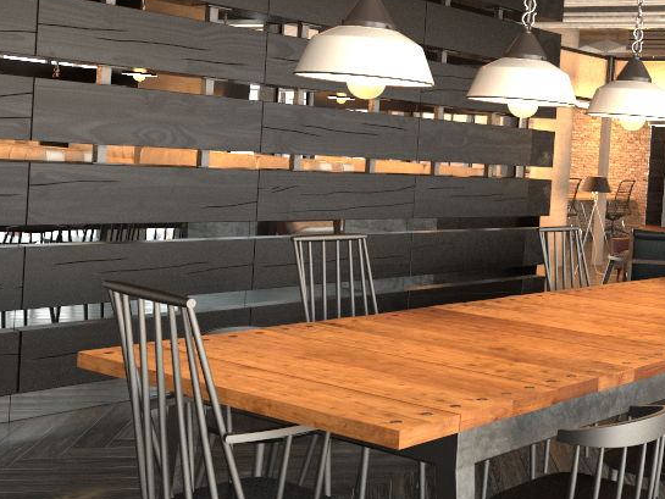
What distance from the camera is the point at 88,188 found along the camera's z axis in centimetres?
557

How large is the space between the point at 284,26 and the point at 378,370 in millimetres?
9089

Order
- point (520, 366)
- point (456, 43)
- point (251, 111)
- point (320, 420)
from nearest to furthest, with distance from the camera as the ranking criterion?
point (320, 420)
point (520, 366)
point (251, 111)
point (456, 43)

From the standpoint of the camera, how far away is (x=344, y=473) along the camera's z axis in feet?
15.0

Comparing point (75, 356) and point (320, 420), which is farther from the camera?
point (75, 356)

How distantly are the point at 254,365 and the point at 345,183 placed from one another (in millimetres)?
3769

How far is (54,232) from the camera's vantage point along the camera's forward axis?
18.2ft

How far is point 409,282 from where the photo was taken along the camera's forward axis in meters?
7.15

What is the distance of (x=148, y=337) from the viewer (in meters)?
5.87

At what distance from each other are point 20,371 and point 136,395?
115 inches

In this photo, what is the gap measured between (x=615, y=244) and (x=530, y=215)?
3980mm

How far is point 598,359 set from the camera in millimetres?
3000

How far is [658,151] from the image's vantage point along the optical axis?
58.7ft

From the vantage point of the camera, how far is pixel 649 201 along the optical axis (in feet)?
58.6

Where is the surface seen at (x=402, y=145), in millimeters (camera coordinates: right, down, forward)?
(428, -672, 6880)

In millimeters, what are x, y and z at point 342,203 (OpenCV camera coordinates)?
(63, -283, 6607)

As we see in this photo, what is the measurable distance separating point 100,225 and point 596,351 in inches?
126

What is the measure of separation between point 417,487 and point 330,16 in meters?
3.13

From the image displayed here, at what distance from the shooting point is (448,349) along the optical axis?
10.3 ft

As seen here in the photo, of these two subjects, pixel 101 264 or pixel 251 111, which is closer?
pixel 101 264

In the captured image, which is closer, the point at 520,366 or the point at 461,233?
the point at 520,366

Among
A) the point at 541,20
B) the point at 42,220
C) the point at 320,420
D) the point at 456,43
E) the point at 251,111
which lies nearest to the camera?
the point at 320,420

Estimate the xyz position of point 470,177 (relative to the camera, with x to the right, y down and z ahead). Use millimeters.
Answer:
(927, -503, 7355)
